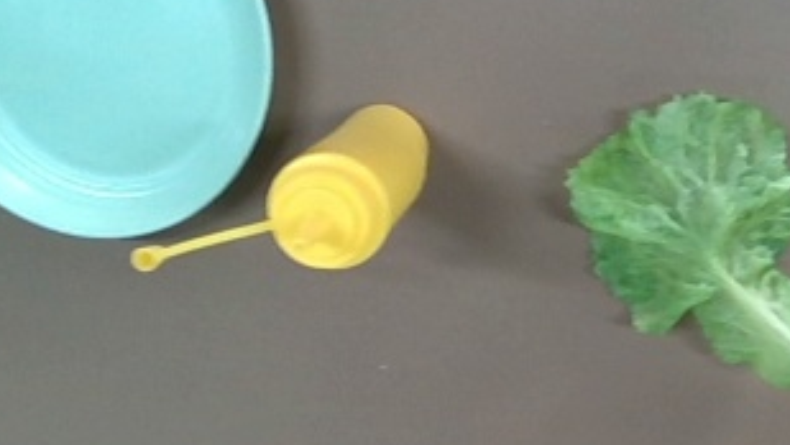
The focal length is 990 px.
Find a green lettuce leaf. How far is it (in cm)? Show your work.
Pixel: (683, 198)
Edge pixels: (660, 105), (736, 363)
Size in pixels = √((736 - 660)² + (363 - 105)²) = 269 px
Real size ≈ 13.9 cm
Distance = focal length × real size / size in pixels = 990 × 13.9 / 269 = 51.2 cm
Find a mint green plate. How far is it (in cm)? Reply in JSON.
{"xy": [80, 24], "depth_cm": 51.2}
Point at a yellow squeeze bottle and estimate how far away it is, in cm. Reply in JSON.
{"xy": [336, 203], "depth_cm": 37.8}
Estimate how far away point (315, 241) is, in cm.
38.0
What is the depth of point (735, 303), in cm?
50.0
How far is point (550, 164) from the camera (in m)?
0.517
